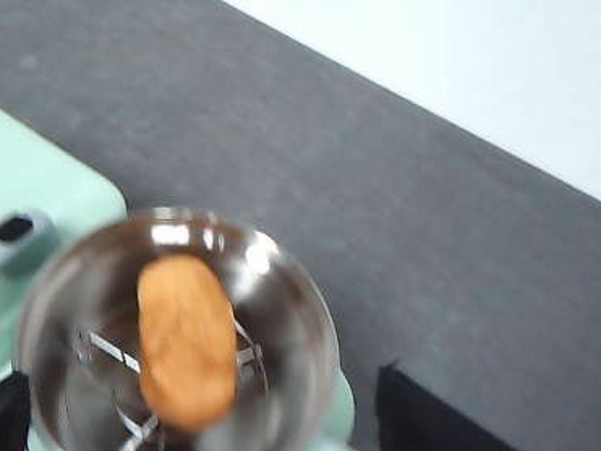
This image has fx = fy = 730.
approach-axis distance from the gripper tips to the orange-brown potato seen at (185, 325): 8.2 inches.
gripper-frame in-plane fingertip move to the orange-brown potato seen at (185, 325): 0.3 inches left; 4.1 inches down.
